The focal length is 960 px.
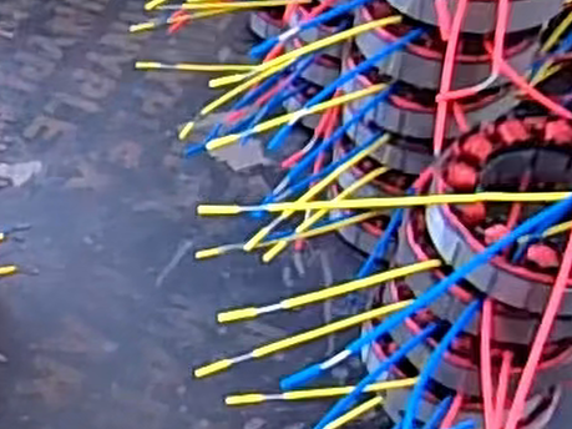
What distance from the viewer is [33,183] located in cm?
57.4

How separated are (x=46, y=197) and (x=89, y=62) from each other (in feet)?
0.435

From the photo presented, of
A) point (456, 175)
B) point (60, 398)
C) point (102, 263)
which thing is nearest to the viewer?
point (456, 175)

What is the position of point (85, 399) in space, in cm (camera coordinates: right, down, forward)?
(-10.2, 9.4, 48.3)

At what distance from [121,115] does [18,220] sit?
11.8 centimetres

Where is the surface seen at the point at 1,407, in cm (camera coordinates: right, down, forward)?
(-14.3, 9.7, 47.3)

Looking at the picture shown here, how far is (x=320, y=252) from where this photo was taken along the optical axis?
563mm

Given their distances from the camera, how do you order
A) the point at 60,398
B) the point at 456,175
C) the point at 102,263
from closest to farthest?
the point at 456,175 < the point at 60,398 < the point at 102,263

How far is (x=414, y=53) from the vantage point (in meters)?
0.456

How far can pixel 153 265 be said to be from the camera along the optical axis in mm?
547

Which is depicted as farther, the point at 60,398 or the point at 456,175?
the point at 60,398

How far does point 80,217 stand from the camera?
22.14 inches

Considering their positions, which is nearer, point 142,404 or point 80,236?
point 142,404

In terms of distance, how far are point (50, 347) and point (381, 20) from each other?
238 mm

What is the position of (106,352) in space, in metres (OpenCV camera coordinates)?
(-0.095, 0.073, 0.505)

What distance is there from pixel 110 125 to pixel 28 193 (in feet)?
0.270

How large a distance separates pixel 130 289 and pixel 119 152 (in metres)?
0.111

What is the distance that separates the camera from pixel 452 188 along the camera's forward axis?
388 millimetres

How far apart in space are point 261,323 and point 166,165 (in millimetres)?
132

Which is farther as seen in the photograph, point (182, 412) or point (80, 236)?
point (80, 236)

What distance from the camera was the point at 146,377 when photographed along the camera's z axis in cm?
49.6

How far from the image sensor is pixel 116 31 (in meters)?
0.683

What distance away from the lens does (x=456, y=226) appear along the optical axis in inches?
14.91
